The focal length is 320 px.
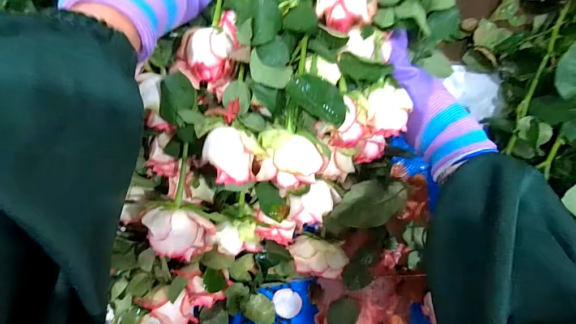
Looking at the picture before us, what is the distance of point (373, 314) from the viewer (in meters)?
0.409

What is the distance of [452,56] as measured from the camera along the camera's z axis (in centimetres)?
42.8

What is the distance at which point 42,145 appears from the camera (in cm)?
14.9

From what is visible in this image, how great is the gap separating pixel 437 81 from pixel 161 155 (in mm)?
290

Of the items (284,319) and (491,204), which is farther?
(284,319)

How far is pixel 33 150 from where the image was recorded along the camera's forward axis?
0.145 meters

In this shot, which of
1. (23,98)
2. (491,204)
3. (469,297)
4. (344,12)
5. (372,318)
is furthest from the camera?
(372,318)

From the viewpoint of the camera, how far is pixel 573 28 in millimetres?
359

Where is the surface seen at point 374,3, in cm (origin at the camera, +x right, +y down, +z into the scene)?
(7.8, -14.4, 28.7)

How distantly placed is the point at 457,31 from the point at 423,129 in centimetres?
19.6

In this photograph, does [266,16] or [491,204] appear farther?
[266,16]

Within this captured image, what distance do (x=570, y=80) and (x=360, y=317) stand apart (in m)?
0.343

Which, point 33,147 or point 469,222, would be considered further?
point 469,222

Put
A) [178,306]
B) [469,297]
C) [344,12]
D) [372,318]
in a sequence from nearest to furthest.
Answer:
[469,297] < [344,12] < [178,306] < [372,318]

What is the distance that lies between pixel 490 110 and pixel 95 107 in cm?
45.2

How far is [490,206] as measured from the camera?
0.238 m

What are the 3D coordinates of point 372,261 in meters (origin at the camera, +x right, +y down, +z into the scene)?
(0.108, 0.128, 0.405)

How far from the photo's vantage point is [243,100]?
30.1 centimetres

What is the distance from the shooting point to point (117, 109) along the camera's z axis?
0.183 m

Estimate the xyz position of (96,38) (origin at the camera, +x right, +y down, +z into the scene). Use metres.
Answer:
(-0.101, -0.065, 0.167)

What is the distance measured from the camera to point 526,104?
13.67 inches

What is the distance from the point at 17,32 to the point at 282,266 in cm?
33.1

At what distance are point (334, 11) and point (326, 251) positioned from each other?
0.781 ft
